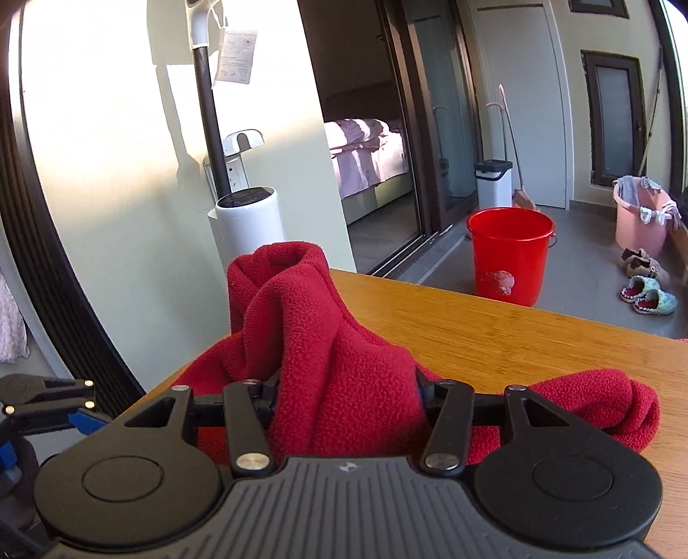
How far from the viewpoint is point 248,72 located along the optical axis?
0.375 metres

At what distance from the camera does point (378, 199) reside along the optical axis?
86.11 inches

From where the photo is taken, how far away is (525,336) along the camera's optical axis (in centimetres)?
29.8

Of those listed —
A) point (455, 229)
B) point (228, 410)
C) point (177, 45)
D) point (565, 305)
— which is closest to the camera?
point (228, 410)

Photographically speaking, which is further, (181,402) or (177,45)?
(177,45)

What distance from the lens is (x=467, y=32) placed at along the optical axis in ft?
5.076

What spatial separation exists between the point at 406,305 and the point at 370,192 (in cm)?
184.9

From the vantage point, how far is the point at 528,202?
177.9 cm

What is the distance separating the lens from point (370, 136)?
71.35 inches

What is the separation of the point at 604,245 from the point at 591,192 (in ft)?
1.945

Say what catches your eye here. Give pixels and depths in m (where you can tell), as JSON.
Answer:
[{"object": "bucket", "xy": [510, 254], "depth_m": 0.981}, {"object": "fleece", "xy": [344, 370]}, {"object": "bin", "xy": [494, 183], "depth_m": 1.632}, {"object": "tub", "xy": [635, 233]}, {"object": "wooden table", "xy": [494, 336], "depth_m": 0.312}]

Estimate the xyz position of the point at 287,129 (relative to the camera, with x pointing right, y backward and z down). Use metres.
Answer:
(-0.157, -0.751, -0.424)

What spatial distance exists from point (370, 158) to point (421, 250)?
0.785 meters

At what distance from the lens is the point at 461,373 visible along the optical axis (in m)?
0.282

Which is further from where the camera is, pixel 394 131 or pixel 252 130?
pixel 394 131

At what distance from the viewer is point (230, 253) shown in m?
0.492

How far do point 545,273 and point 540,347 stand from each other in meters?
1.242

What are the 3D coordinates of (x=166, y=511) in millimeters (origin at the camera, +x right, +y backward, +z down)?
(-32, -40, 38)
